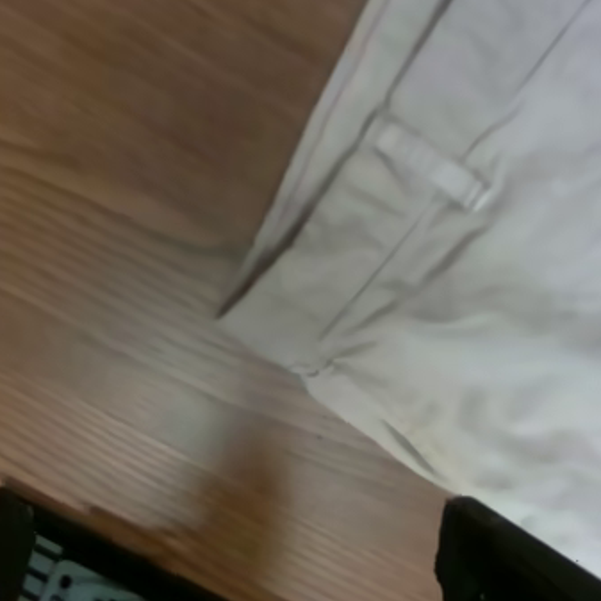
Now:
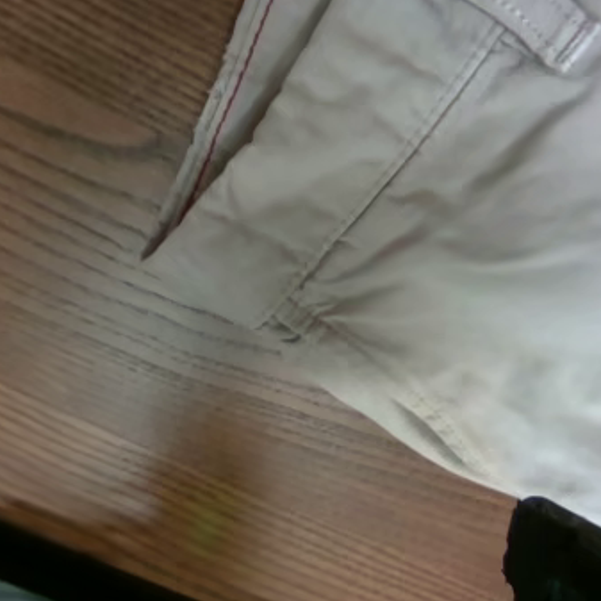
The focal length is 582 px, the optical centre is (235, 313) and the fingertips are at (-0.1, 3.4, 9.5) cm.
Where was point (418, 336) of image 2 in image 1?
[396, 372]
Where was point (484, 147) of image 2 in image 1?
[431, 254]
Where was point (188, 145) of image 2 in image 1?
[249, 248]
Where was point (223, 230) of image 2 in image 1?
[271, 302]
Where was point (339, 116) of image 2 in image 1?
[345, 234]
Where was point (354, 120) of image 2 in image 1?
[353, 236]
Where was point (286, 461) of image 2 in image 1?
[306, 475]
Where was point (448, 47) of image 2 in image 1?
[408, 197]
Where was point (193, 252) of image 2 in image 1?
[252, 315]
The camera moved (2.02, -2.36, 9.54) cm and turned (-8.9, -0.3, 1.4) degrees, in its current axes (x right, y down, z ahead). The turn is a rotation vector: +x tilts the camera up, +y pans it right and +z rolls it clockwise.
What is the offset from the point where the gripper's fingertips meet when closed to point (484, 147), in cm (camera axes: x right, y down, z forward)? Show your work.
Match in image 1: (431, 254)
Lens distortion: small
With the camera's turn undone = (431, 254) rotated by (8.9, 0.3, -1.4) degrees = (438, 155)
Shift in x = 438 - 484 = -46 px
Pixels from centre = 438 - 235 = 203 px
Depth = (focal length * move right - pixels from centre * move ahead) / shift = (582 * 2.02 - 203 * 9.54) / (-46) = (1175.64 - 1936.62) / (-46) = -760.98 / (-46) = 16.5 cm
Right of the camera = (x - centre x) * depth / focal length = (484 - 235) * 16.5 / 582 = 7.1 cm
Down from the camera = (y - centre y) * depth / focal length = (147 - 313) * 16.5 / 582 = -4.7 cm
Offset = (right, down, depth) - fingertips = (7.1, -4.7, 16.5) - (-0.1, 3.4, 9.5) = (7.2, -8.1, 7.0) cm
Is that point where the fingertips would close? no
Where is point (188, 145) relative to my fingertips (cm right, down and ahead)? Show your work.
Match in image 1: (249, 248)
Lens distortion: small
With the camera's turn undone = (249, 248) rotated by (8.9, 0.3, -1.4) degrees = (250, 154)
Shift in x = 250 - 188 = 62 px
Pixels from centre = 250 - 235 = 15 px
Depth = (focal length * move right - pixels from centre * move ahead) / shift = (582 * 2.02 - 15 * 9.54) / 62 = (1175.64 - 143.1) / 62 = 1032.54 / 62 = 16.7 cm
Right of the camera = (x - centre x) * depth / focal length = (188 - 235) * 16.7 / 582 = -1.3 cm
Down from the camera = (y - centre y) * depth / focal length = (145 - 313) * 16.7 / 582 = -4.8 cm
Offset = (right, down, depth) - fingertips = (-1.3, -4.8, 16.7) - (-0.1, 3.4, 9.5) = (-1.2, -8.2, 7.2) cm
Is that point where the fingertips would close? no
